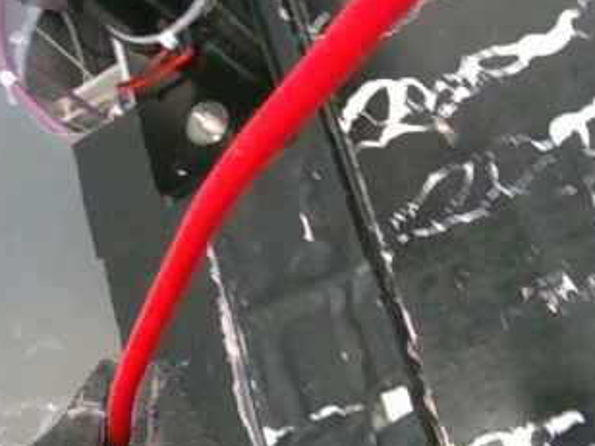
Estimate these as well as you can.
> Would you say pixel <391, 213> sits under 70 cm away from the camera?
yes
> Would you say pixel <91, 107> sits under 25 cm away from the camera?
no
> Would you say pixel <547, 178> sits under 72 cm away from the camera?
yes
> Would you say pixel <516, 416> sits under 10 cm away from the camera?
no
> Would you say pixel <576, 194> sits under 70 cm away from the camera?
yes
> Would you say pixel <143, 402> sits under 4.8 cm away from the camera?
no
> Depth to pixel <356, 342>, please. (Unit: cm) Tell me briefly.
Close to 32.3 cm.
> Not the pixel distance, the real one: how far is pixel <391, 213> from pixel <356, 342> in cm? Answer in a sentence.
It's about 5.1 cm.
